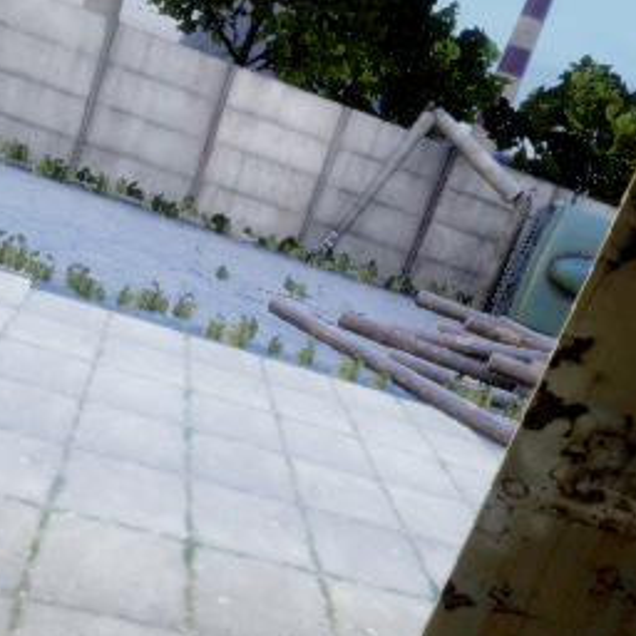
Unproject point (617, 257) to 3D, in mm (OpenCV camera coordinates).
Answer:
(1281, -252, 3516)

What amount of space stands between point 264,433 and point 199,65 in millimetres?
13204

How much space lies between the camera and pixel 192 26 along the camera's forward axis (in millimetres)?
22180

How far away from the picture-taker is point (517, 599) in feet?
12.9

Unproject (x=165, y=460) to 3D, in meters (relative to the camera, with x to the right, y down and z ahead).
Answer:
(-1.30, 1.22, 6.61)

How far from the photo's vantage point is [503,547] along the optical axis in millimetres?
3843

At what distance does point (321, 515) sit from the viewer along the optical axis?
6.71 metres

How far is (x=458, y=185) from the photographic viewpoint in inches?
801

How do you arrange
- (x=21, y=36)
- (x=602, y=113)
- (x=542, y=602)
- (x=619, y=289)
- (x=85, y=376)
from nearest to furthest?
(x=619, y=289), (x=542, y=602), (x=85, y=376), (x=21, y=36), (x=602, y=113)

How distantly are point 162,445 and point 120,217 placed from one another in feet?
34.2

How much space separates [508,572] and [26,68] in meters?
17.6

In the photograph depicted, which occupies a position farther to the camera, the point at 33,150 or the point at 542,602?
the point at 33,150

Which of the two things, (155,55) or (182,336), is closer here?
(182,336)

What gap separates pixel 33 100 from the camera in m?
18.3

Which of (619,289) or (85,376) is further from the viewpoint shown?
(85,376)

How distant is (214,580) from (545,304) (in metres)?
13.3

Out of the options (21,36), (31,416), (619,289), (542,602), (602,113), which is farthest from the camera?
(602,113)

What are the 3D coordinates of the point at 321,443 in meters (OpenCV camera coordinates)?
(0.02, 1.34, 8.31)

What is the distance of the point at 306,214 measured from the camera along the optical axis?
20.2 m

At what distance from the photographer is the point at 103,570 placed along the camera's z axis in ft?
16.0

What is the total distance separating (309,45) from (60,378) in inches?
649

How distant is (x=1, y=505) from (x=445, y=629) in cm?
300

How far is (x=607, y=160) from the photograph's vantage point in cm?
2314
